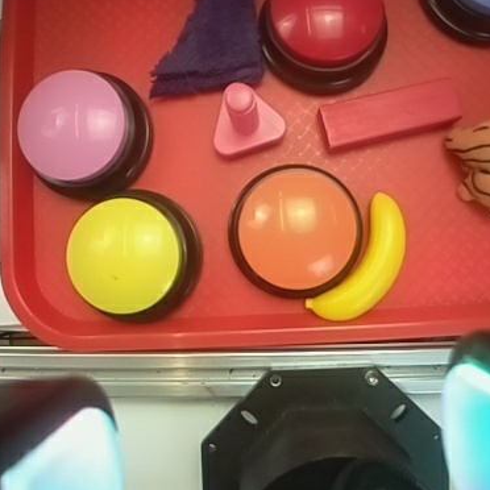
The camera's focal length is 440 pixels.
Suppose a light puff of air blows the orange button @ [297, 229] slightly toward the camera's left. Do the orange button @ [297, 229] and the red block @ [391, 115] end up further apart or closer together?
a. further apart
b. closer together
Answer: a
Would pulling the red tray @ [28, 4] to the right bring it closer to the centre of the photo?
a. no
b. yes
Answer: b
